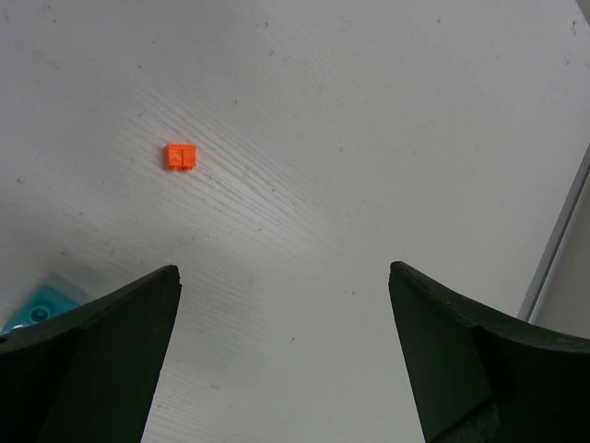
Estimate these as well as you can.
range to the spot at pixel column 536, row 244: 40.2 centimetres
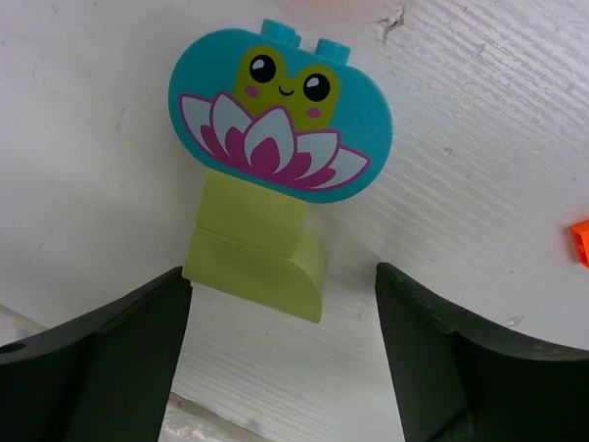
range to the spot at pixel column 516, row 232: 14.0 centimetres
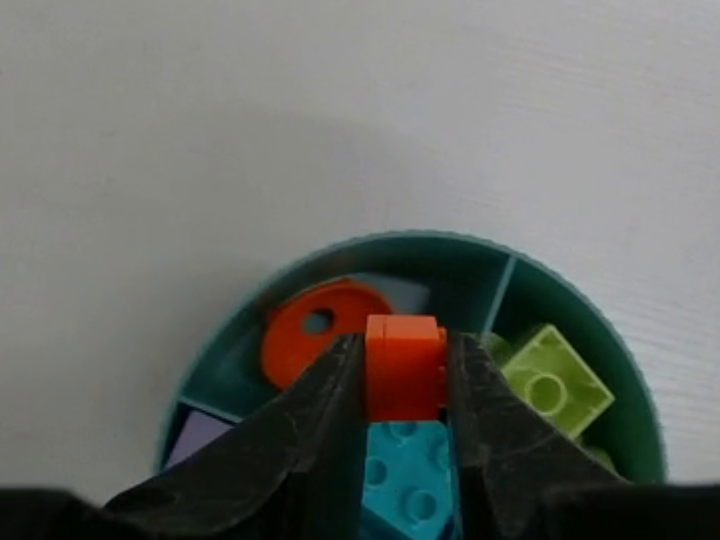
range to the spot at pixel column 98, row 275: 30.7 centimetres
